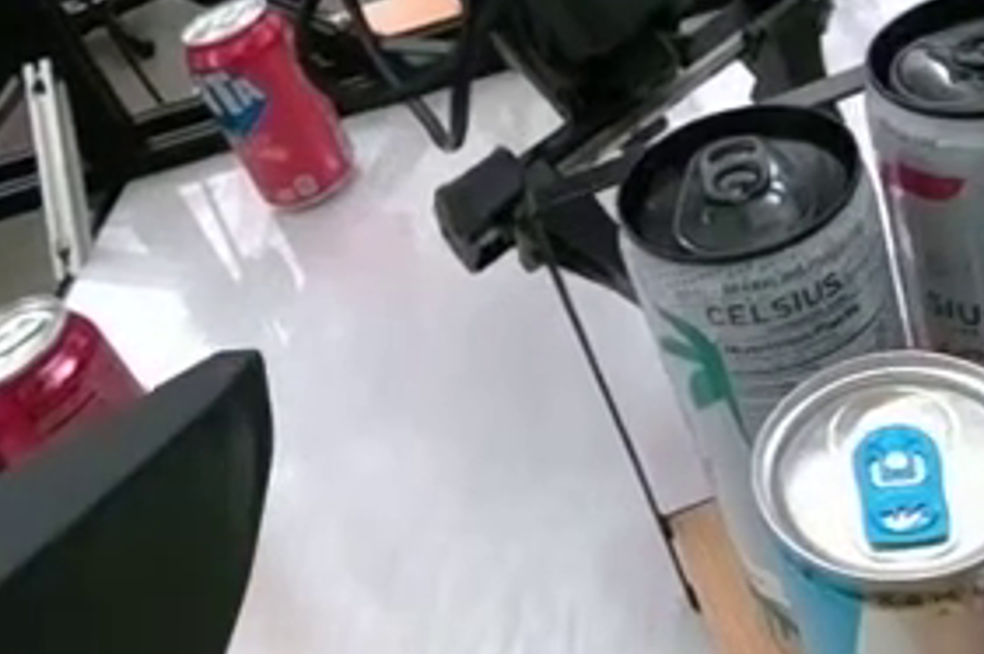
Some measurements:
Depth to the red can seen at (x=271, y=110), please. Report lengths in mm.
664 millimeters.

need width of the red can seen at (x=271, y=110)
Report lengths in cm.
5.7 centimeters.

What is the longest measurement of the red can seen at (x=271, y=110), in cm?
12.6 centimeters.

